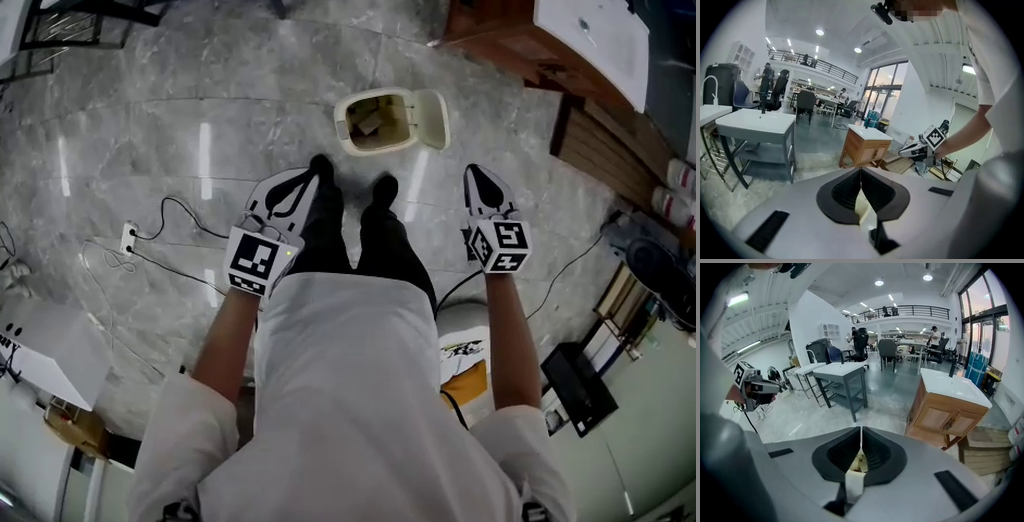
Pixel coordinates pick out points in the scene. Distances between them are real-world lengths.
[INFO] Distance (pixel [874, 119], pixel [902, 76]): 3.0 m
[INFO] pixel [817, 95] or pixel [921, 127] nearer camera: Pixel [817, 95]
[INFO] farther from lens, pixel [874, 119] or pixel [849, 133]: Pixel [874, 119]
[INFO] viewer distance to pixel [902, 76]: 3.4 m
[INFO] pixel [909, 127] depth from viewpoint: 2.8 m
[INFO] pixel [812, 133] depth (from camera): 1.4 m
